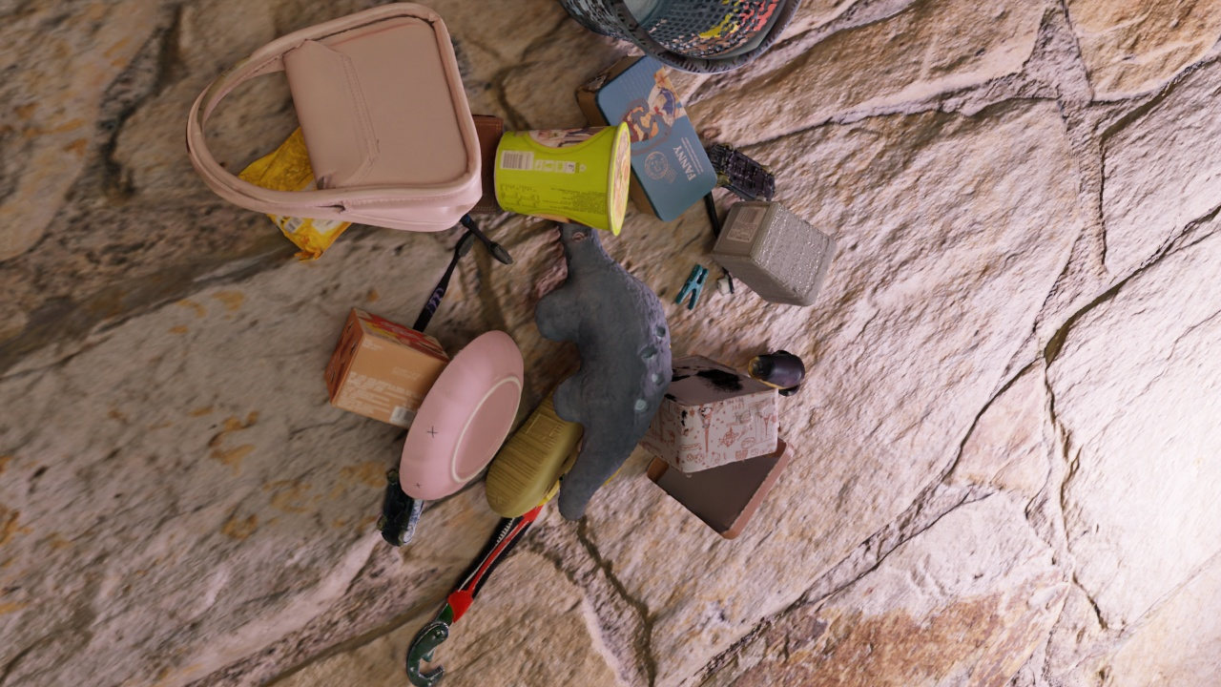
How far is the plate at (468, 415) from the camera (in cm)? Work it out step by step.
Edges: (510, 336), (413, 498)
Real size ~ 19.3 cm
Size in the image = sqrt((510 - 413)**2 + (498 - 336)**2) = 189 px
Focal length ~ 880 px
Depth = focal length * real size / size in the image = 880 * 19.3 / 189 = 89.9 cm
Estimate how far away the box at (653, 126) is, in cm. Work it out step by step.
Edges: (609, 66), (690, 207)
Real size ~ 17.7 cm
Size in the image = sqrt((690 - 609)**2 + (207 - 66)**2) = 163 px
Depth = focal length * real size / size in the image = 880 * 17.7 / 163 = 95.6 cm
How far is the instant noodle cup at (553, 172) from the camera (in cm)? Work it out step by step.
Edges: (493, 176), (630, 176)
Real size ~ 13.7 cm
Size in the image = 630 - 493 = 137 px
Depth = focal length * real size / size in the image = 880 * 13.7 / 137 = 88.0 cm
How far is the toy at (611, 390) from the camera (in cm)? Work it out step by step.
Edges: (560, 223), (594, 494)
Real size ~ 28.9 cm
Size in the image = sqrt((594 - 560)**2 + (494 - 223)**2) = 273 px
Depth = focal length * real size / size in the image = 880 * 28.9 / 273 = 93.2 cm
